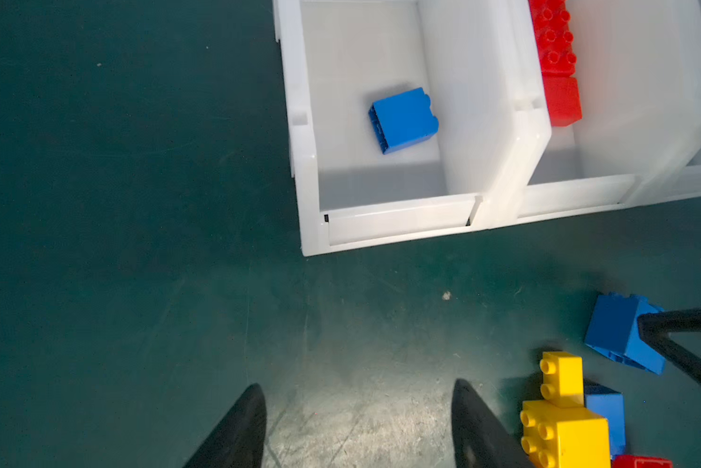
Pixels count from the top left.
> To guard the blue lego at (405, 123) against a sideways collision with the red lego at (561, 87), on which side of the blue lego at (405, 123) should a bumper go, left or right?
Right.
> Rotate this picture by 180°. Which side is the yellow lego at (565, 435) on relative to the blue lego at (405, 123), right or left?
Left.
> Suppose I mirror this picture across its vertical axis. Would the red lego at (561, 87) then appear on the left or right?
Left.
